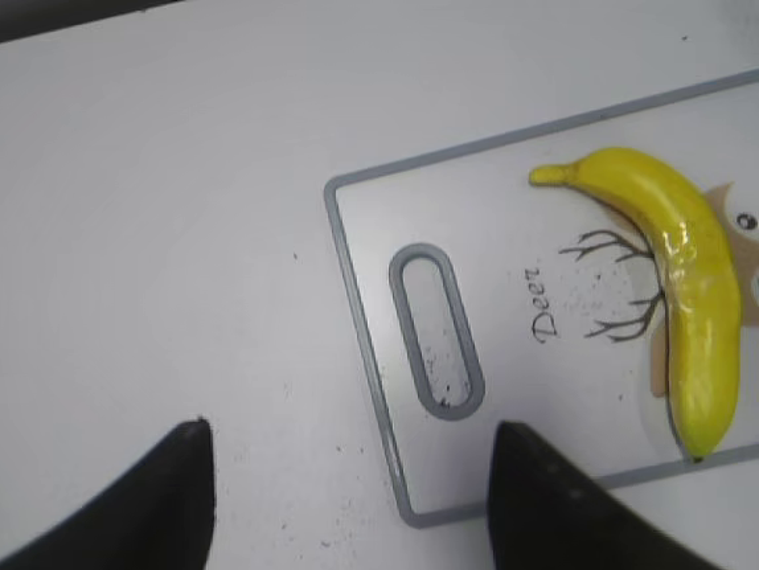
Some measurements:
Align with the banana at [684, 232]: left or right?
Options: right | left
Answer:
right
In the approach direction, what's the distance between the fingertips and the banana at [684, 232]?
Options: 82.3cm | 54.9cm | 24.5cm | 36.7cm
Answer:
24.5cm
